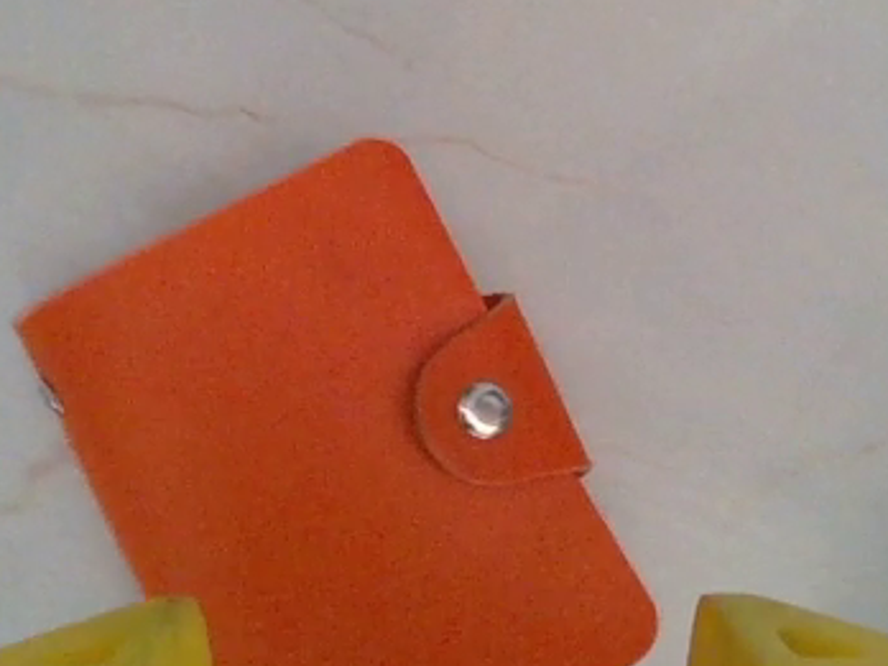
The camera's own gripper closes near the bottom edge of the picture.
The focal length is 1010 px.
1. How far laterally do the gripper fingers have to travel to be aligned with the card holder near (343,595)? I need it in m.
left: 0.017 m
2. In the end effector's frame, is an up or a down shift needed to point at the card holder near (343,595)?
down
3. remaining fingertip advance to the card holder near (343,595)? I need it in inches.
roughly 2.2 in
